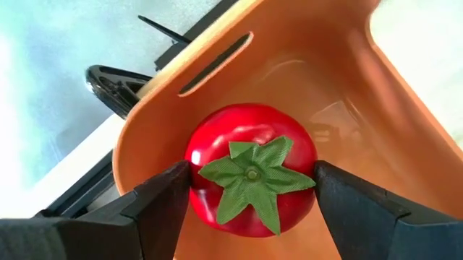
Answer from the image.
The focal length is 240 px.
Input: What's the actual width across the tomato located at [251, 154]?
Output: roughly 2.0 inches
